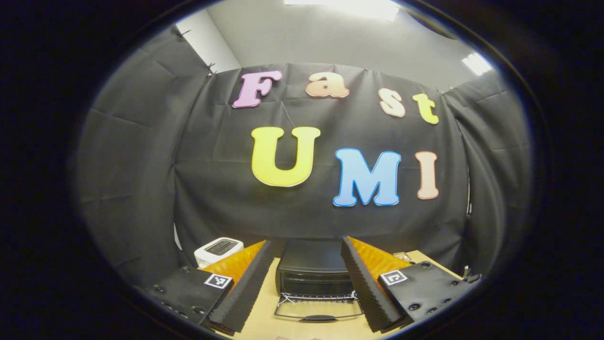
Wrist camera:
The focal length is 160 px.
depth check: the spot at 198,255 vs the spot at 307,193, which is farther
=> the spot at 307,193
what depth is the spot at 364,196 at
Roughly is fine.
=> 71 centimeters
Determine the additional camera distance of the spot at 298,186 over the spot at 289,263. Roughly is fine.
=> 33 centimeters
Where along the depth axis is the spot at 261,231, counting from the camera? Roughly is fine.
=> 71 centimeters
What distance separates the spot at 416,180 from the camera? Roughly is fine.
=> 70 centimeters
So how far is the spot at 261,231 from the spot at 298,186? Roughly is fine.
=> 33 centimeters
